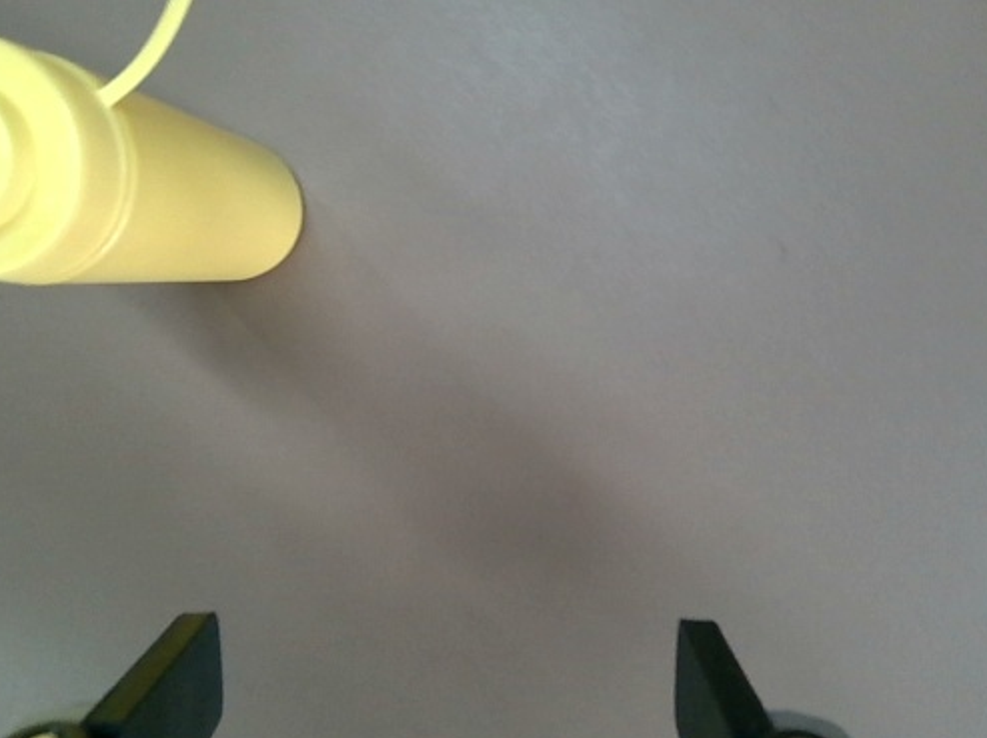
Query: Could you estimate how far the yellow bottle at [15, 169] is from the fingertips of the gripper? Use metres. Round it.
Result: 0.15 metres.
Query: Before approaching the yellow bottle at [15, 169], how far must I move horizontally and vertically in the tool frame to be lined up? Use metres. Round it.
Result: Left 0.11 metres, up 0.10 metres.
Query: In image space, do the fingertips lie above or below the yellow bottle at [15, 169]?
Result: Below.
